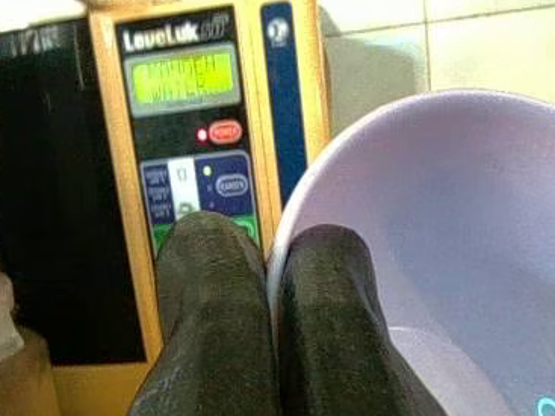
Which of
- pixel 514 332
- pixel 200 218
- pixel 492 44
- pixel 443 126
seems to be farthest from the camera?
pixel 492 44

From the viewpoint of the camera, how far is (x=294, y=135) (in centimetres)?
37.5

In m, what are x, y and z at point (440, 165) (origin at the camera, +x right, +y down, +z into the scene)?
(0.039, -0.010, 0.151)

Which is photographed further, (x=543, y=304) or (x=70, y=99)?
(x=70, y=99)

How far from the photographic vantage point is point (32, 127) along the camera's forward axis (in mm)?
375

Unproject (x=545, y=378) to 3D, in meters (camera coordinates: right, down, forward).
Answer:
(0.071, 0.046, 0.165)

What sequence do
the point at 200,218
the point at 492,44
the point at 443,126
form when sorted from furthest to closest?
the point at 492,44
the point at 443,126
the point at 200,218

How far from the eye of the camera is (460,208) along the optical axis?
15.7cm

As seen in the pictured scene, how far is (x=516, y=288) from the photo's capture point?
16.6cm

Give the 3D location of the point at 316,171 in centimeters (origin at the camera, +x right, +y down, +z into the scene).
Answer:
(0.7, -0.6, 11.5)

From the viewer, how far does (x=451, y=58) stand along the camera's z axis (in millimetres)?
535

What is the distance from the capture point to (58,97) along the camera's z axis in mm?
371

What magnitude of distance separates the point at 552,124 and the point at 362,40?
0.40 m

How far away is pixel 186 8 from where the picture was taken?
0.36m

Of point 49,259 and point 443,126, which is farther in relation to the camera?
point 49,259

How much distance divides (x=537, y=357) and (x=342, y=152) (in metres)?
0.09

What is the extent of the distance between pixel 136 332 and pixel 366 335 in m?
0.35

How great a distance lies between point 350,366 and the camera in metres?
0.06

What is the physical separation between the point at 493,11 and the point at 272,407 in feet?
1.75

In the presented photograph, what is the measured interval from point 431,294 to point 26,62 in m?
0.31

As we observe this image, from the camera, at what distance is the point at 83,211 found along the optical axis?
38.1cm

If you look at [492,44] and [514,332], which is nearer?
[514,332]

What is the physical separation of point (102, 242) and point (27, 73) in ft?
0.38
